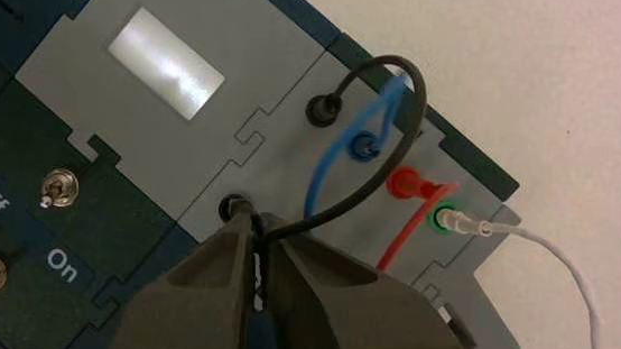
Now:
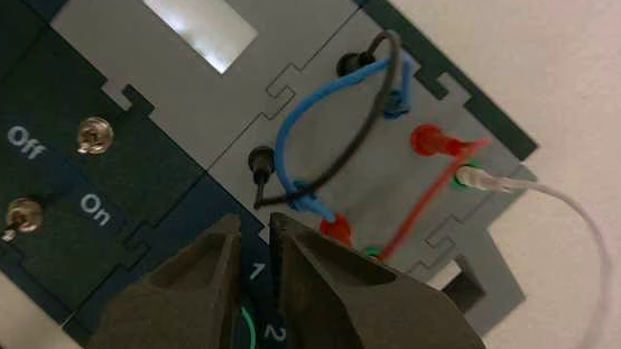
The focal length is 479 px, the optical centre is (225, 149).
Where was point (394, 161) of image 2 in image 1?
[370, 205]
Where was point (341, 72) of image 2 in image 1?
[310, 115]
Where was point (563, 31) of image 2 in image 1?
[540, 66]
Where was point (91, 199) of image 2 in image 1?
[58, 254]
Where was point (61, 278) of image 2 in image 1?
[26, 340]
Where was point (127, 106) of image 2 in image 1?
[93, 156]
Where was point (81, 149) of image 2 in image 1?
[44, 203]
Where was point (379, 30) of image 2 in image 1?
[347, 72]
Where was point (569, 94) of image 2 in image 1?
[552, 129]
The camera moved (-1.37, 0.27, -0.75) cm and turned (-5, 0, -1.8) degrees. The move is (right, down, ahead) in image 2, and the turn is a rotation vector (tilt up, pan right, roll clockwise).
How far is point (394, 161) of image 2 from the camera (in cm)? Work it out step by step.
Same point in image 1: (370, 205)
Lens distortion: small
Corrected for the turn = (370, 205) rotated by (5, 0, 1.8) degrees = (368, 167)
Shift in x = 368 - 394 = -26 px
Pixels from centre = 368 - 225 = 143 px
Depth = (focal length · move right - pixels from centre · move ahead) / shift = (479 · (-1.37) - 143 · (-0.75)) / (-26) = (-656.23 - (-107.25)) / (-26) = -548.98 / (-26) = 21.1 cm
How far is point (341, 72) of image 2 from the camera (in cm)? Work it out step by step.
Same point in image 1: (310, 115)
Lens distortion: small
Corrected for the turn = (310, 115) rotated by (5, 0, 1.8) degrees = (313, 75)
Shift in x = 313 - 341 = -28 px
Pixels from centre = 313 - 225 = 88 px
Depth = (focal length · move right - pixels from centre · move ahead) / shift = (479 · (-1.37) - 88 · (-0.75)) / (-28) = (-656.23 - (-66)) / (-28) = -590.23 / (-28) = 21.1 cm
